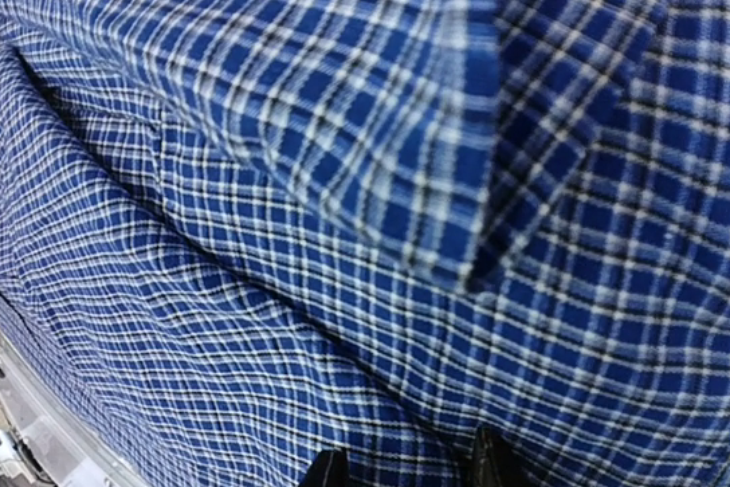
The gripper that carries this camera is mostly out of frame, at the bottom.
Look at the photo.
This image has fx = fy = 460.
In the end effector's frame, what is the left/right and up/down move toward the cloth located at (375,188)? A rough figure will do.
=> Left 0 centimeters, up 7 centimeters
